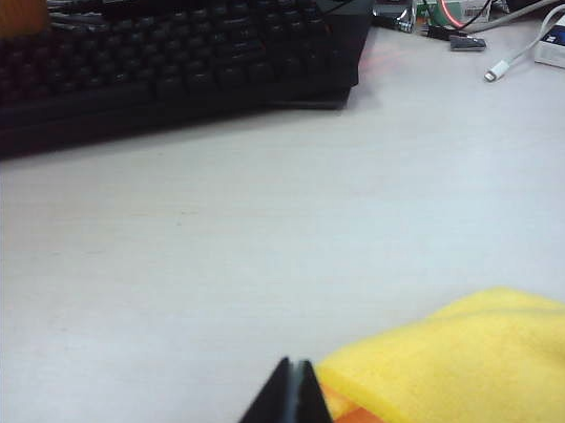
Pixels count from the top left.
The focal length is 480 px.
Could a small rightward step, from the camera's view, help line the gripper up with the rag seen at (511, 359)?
Yes
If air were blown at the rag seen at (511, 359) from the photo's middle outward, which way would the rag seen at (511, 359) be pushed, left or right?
Right
